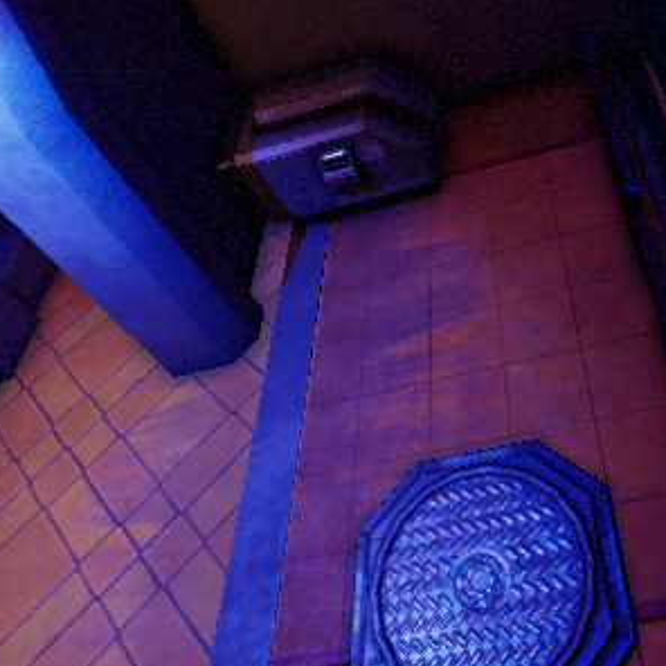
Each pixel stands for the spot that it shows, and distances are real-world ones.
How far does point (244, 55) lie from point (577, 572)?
696 centimetres

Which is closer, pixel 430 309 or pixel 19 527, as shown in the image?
pixel 430 309

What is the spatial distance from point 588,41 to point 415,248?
287 cm

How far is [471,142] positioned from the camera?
8505 millimetres

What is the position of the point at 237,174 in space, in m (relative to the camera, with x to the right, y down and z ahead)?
(-1.03, -1.83, 8.28)

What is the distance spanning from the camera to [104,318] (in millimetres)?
9411

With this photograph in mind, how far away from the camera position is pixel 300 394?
287 inches

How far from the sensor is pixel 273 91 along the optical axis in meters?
8.61

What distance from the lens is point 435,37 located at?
27.4 ft

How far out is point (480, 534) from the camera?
5.57 m

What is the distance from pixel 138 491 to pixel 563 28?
6.85 metres

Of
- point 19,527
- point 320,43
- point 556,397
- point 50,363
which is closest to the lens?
point 556,397

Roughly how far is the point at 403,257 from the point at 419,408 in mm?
1922

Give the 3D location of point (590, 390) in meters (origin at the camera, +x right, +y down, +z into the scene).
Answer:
(2.18, 0.48, 5.91)

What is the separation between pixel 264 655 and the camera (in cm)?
595

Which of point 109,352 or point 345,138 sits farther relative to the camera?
point 109,352

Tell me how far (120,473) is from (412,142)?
4.36 m

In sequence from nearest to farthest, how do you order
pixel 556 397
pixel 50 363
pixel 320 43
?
1. pixel 556 397
2. pixel 320 43
3. pixel 50 363

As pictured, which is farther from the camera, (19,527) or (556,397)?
(19,527)

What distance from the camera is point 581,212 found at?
7072 mm

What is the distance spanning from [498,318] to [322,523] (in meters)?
2.35

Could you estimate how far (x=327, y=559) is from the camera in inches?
243

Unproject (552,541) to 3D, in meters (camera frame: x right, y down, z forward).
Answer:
(1.61, 1.47, 5.29)
